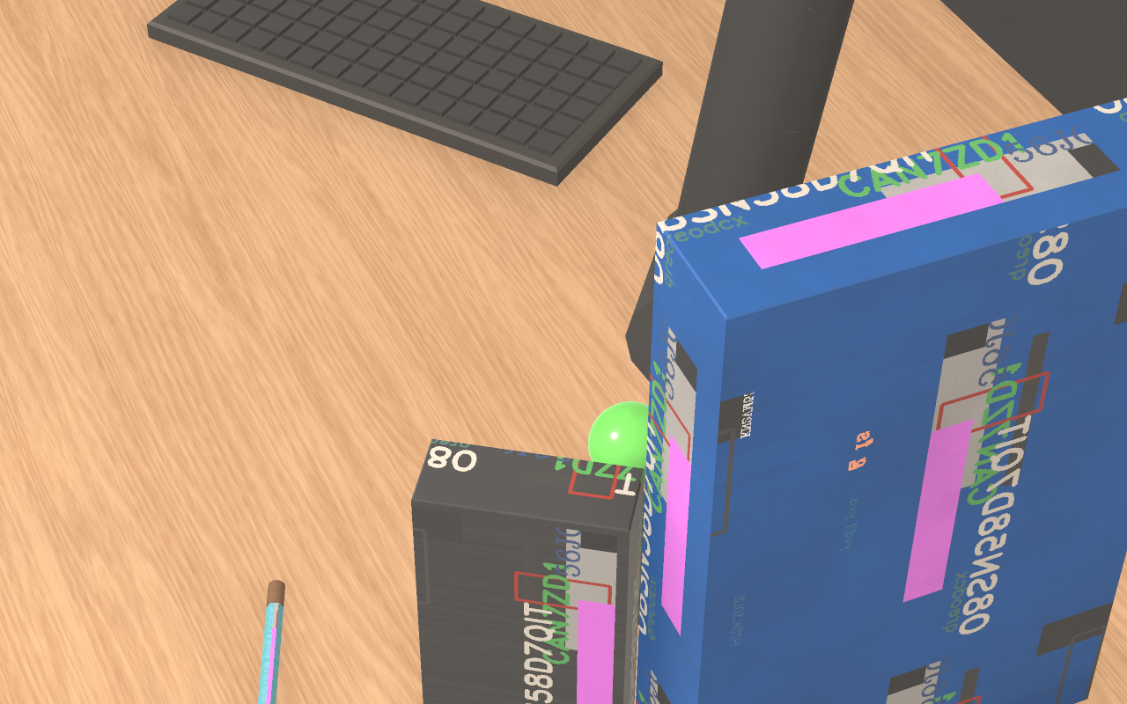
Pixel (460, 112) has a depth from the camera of 1.319m.
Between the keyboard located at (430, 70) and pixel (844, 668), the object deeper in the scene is the keyboard located at (430, 70).
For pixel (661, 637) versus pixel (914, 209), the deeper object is pixel (661, 637).
